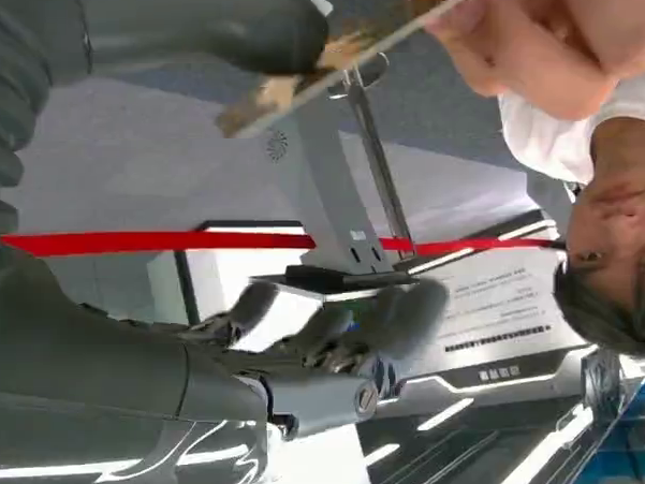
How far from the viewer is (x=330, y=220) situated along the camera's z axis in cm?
136.1

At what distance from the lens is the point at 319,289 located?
1237 mm

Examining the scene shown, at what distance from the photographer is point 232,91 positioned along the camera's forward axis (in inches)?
77.84

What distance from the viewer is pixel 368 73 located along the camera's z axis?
7.099 feet
